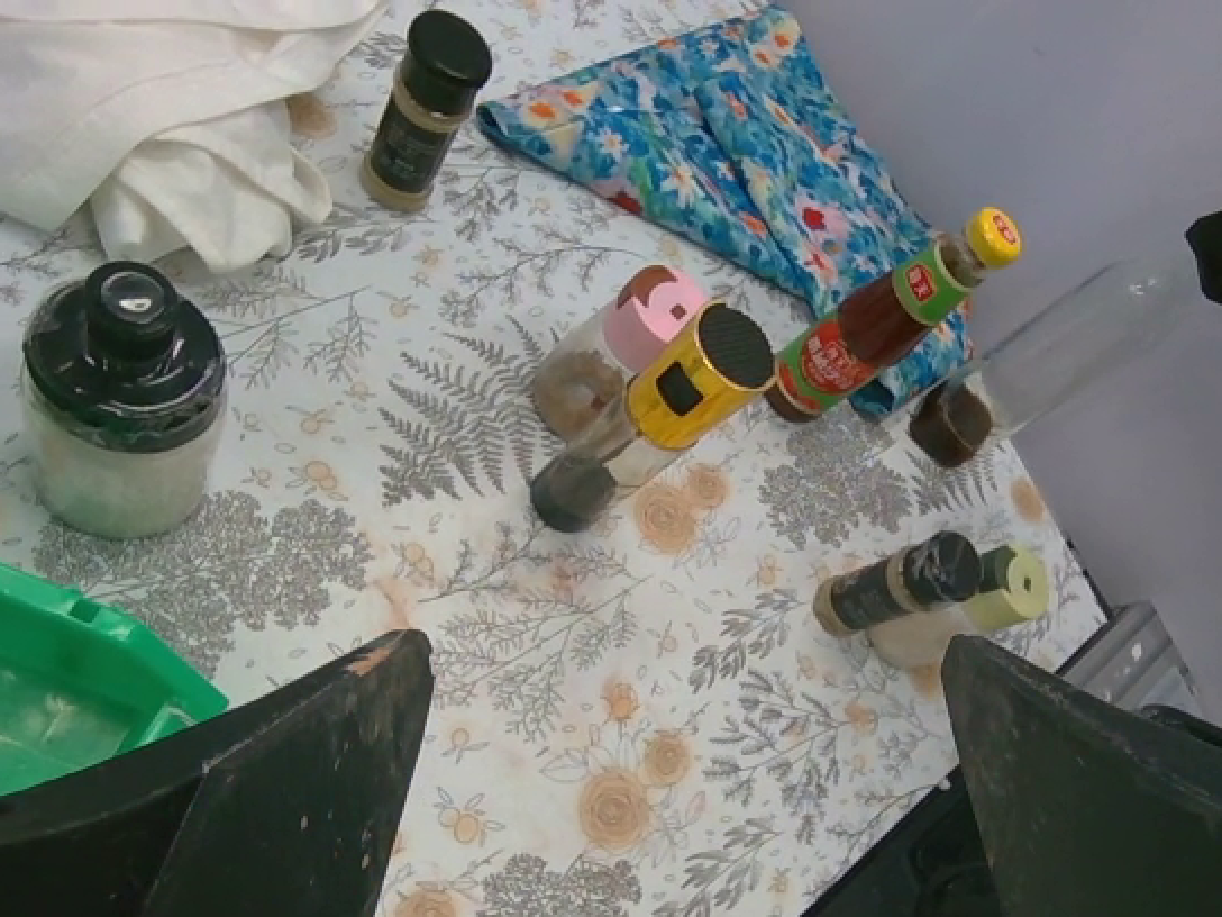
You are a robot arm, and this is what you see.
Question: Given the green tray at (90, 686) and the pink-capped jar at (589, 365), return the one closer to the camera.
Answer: the green tray

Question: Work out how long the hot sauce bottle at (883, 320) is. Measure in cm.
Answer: 19.1 centimetres

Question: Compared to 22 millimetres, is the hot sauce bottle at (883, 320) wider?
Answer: yes

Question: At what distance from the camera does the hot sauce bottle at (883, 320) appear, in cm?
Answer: 52.3 centimetres

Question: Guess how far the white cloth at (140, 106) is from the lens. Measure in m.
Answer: 0.368 metres

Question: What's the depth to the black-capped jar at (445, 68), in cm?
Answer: 41.3 centimetres

